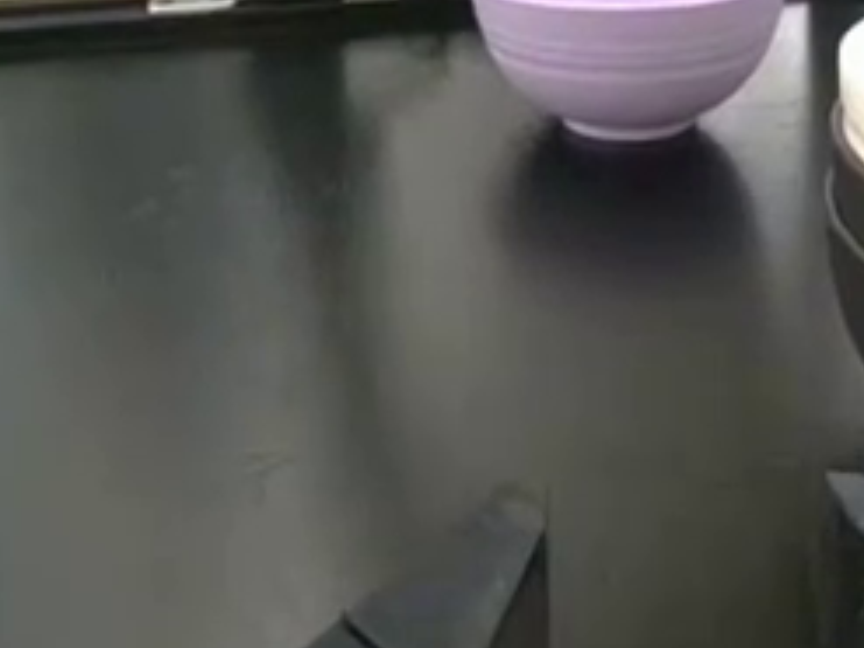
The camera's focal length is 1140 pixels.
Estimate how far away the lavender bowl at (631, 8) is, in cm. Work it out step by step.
Physical size ~ 12.6 cm
Opposite edges: (484, 33), (771, 33)
Size in the image = 771 - 484 = 287 px
Distance = focal length * physical size / size in the image = 1140 * 12.6 / 287 = 50.0 cm
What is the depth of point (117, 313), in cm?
40.9
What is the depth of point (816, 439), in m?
0.340
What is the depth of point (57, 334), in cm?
39.8
